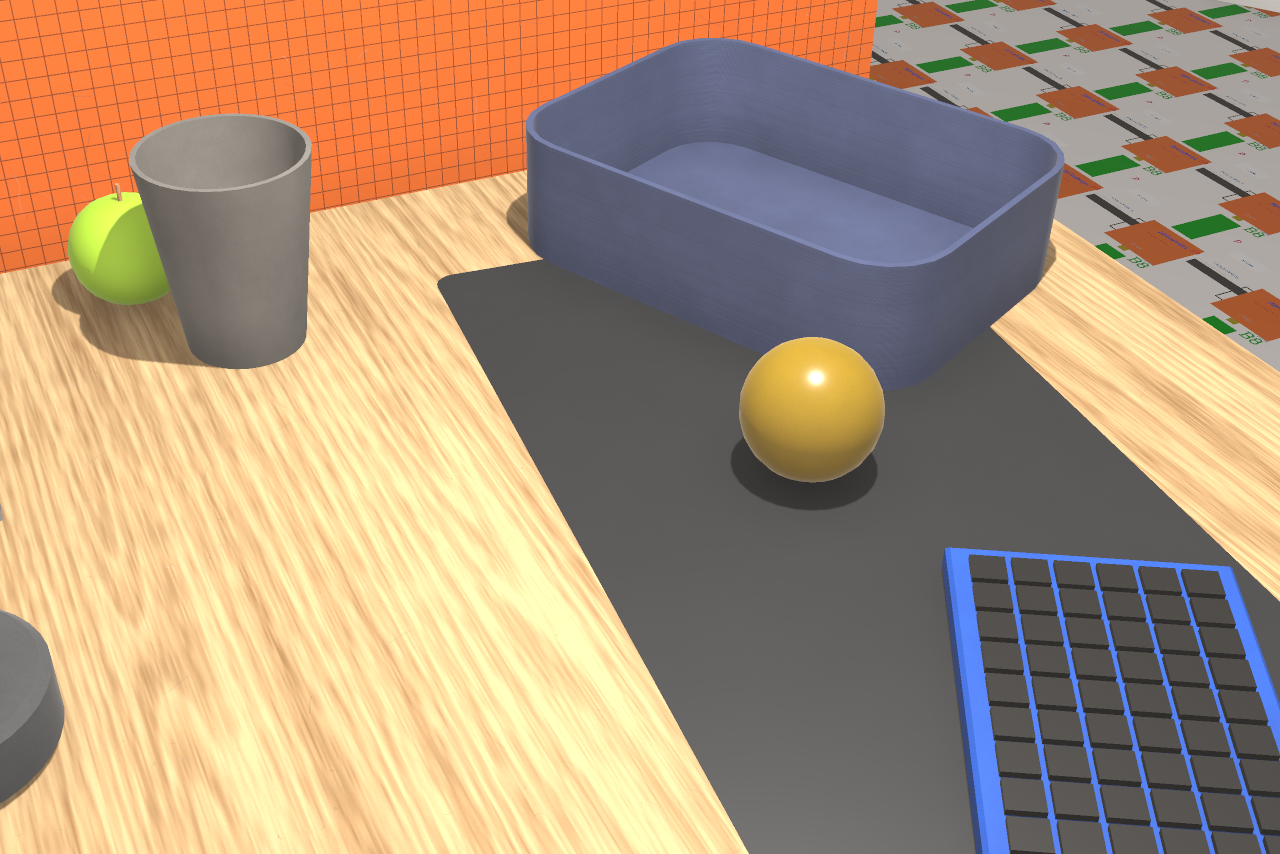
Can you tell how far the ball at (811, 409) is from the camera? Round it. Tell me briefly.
Around 0.74 meters.
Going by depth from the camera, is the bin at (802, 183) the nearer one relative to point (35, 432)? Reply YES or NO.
NO.
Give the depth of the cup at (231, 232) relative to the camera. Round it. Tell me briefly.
Maybe 0.79 meters.
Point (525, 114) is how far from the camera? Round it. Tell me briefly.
Maybe 1.07 meters.
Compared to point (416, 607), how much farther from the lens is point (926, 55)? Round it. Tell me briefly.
2.45 meters, approximately.
